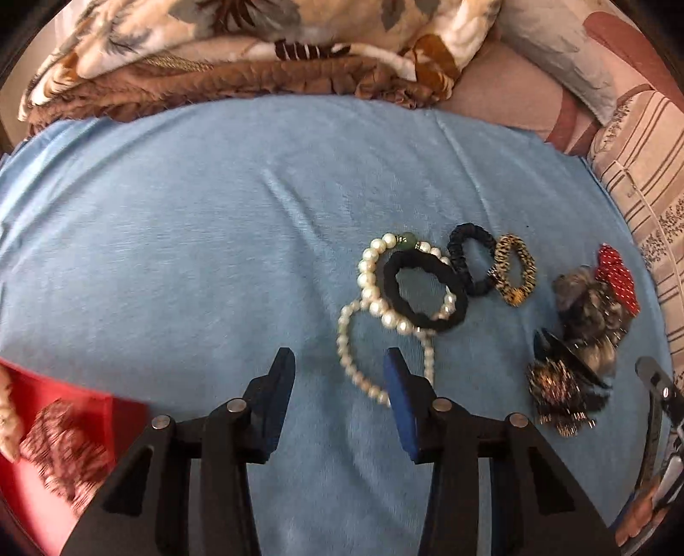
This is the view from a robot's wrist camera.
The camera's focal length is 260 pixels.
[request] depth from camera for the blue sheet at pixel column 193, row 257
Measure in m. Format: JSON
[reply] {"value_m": 0.146}
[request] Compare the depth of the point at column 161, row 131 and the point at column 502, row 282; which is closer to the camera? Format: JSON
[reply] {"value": "point at column 502, row 282"}
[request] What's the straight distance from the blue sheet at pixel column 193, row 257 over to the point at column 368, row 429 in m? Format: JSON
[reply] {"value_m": 0.143}
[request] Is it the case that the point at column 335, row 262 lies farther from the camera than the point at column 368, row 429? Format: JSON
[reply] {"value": true}
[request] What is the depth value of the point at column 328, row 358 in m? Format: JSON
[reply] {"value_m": 0.134}
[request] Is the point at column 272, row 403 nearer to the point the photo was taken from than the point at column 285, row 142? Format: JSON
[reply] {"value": true}
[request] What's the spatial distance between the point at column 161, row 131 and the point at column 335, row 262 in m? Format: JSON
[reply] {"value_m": 0.252}
